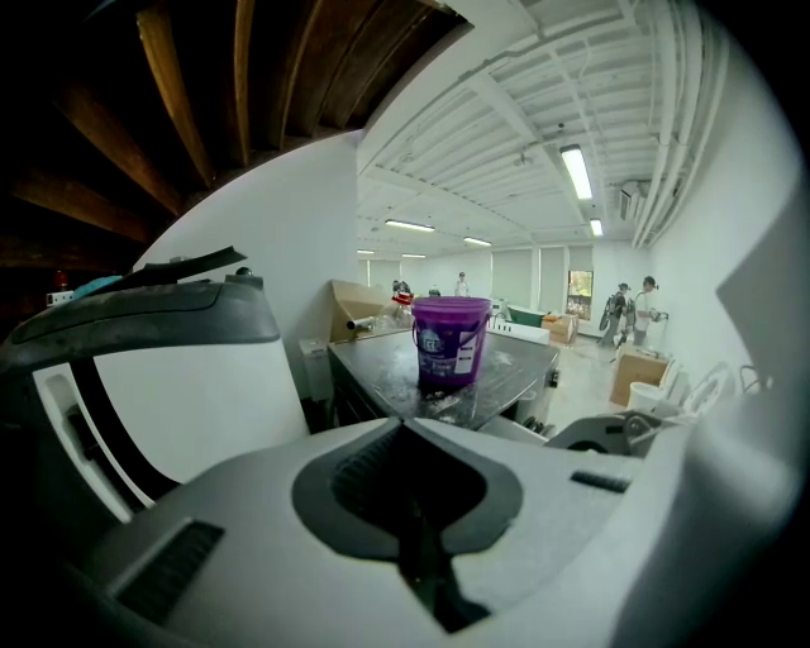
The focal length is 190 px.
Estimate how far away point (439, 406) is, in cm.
29.0
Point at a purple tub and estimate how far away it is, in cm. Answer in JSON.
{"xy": [451, 324], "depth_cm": 32.2}
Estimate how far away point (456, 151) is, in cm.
165.9
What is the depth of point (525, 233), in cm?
419.9
